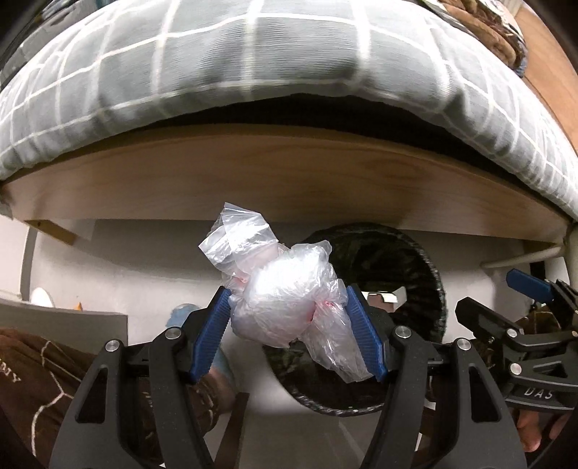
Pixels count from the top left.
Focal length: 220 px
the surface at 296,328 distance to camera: 8.7 centimeters.
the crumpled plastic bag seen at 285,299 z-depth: 8.4 centimeters.
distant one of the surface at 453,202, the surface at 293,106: The surface at 453,202.
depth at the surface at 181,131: 13.9 centimeters.
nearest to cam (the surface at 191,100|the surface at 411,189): The surface at 191,100.
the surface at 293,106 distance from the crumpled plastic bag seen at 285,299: 12.4 centimeters.
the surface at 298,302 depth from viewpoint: 8.5 centimeters.
